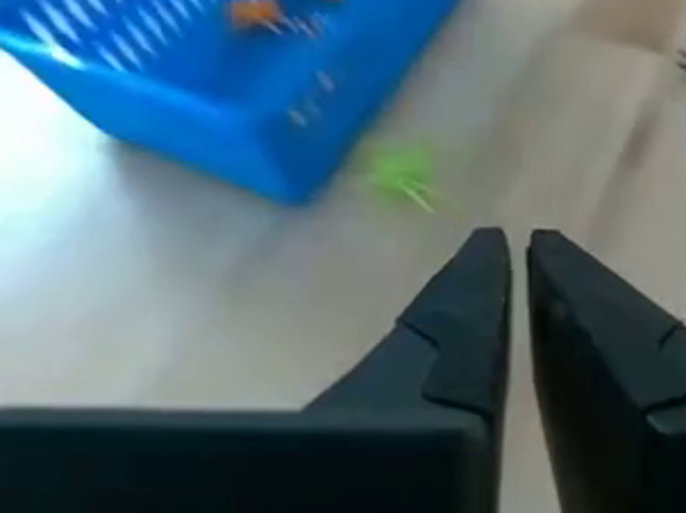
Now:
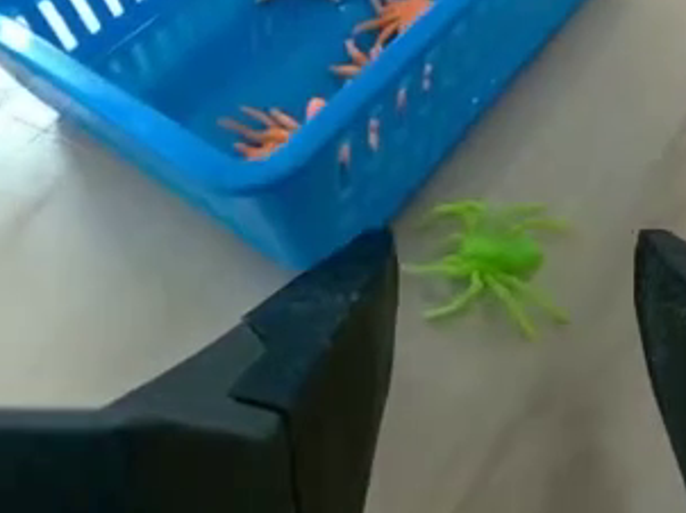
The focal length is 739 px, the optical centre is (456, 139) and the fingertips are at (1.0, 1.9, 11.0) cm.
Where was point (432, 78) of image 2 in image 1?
[353, 63]
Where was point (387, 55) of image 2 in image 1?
[323, 44]
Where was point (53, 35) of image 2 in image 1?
[113, 68]
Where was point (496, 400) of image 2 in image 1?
[417, 261]
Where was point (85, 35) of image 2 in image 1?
[132, 68]
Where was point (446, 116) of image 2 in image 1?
[365, 89]
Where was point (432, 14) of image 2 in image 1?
[347, 21]
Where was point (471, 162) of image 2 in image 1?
[384, 122]
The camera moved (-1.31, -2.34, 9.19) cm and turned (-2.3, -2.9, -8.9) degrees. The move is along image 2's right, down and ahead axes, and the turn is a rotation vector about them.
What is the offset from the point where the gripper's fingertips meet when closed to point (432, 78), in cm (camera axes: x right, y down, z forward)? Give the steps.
Same point in image 1: (353, 63)
Lens distortion: small
Corrected for the turn = (353, 63) rotated by (2.3, 2.9, 8.9) degrees = (406, 21)
Shift in y = 21 − 78 = -57 px
Pixels from centre = 21 − 139 = -118 px
Depth = (focal length × move down − pixels from centre × move ahead) ÷ shift = (739 × (-2.34) − (-118) × 9.19) ÷ (-57) = (-1729.26 − (-1084.42)) ÷ (-57) = -644.84 ÷ (-57) = 11.3 cm
Right of the camera = (x − centre x) × depth ÷ focal length = (432 − 456) × 11.3 ÷ 739 = -0.4 cm
Down from the camera = (y − centre y) × depth ÷ focal length = (78 − 139) × 11.3 ÷ 739 = -0.9 cm
Offset = (right, down, depth) − fingertips = (-0.4, -0.9, 11.3) − (1.0, 1.9, 11.0) = (-1.4, -2.8, 0.3) cm
Between the fingers? no
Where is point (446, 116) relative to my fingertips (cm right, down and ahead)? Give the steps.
Same point in image 1: (365, 89)
Lens distortion: small
Corrected for the turn = (365, 89) rotated by (2.3, 2.9, 8.9) degrees = (413, 49)
Shift in y = 49 − 116 = -67 px
Pixels from centre = 49 − 139 = -90 px
Depth = (focal length × move down − pixels from centre × move ahead) ÷ shift = (739 × (-2.34) − (-90) × 9.19) ÷ (-67) = (-1729.26 − (-827.1)) ÷ (-67) = -902.16 ÷ (-67) = 13.5 cm
Right of the camera = (x − centre x) × depth ÷ focal length = (446 − 456) × 13.5 ÷ 739 = -0.2 cm
Down from the camera = (y − centre y) × depth ÷ focal length = (116 − 139) × 13.5 ÷ 739 = -0.4 cm
Offset = (right, down, depth) − fingertips = (-0.2, -0.4, 13.5) − (1.0, 1.9, 11.0) = (-1.2, -2.3, 2.5) cm
Between the fingers? no
